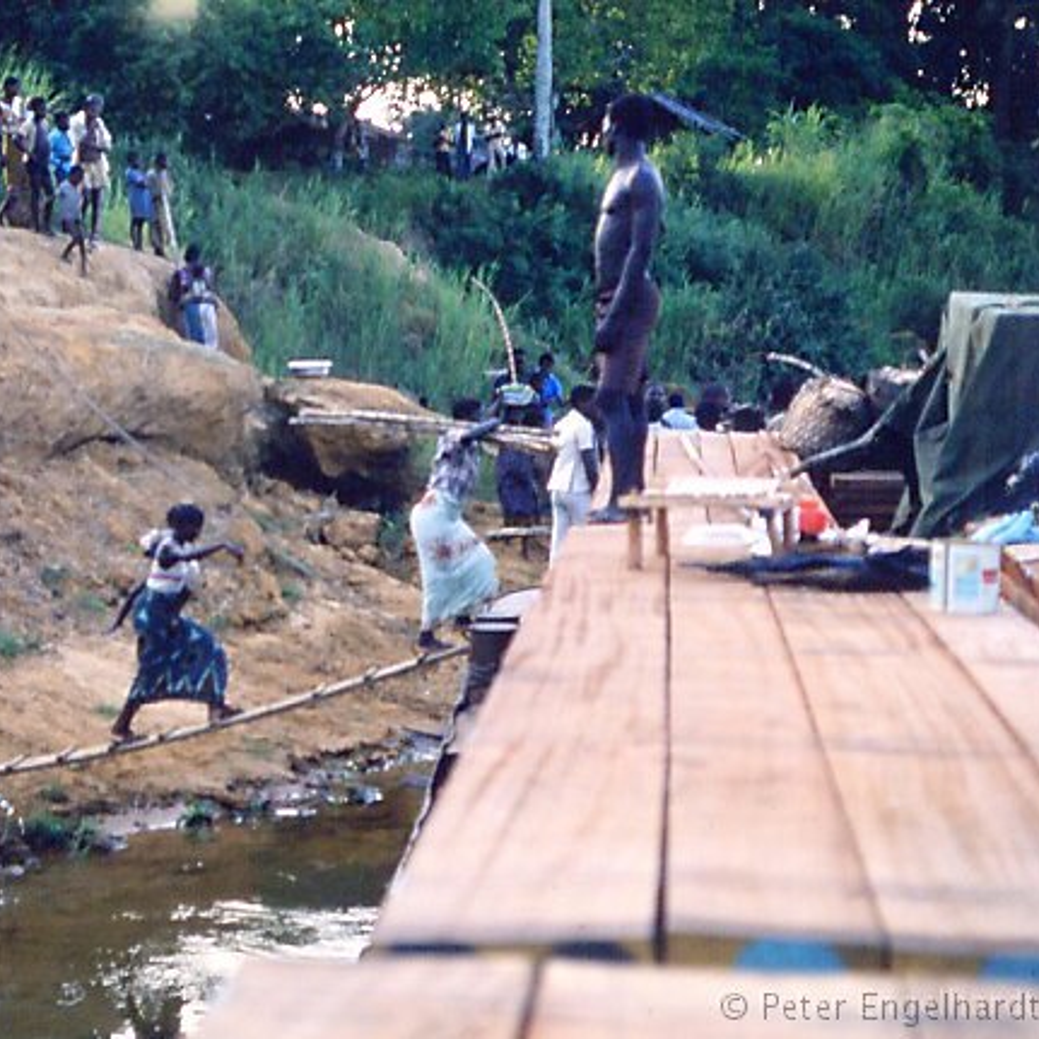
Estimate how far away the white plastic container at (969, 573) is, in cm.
584.8
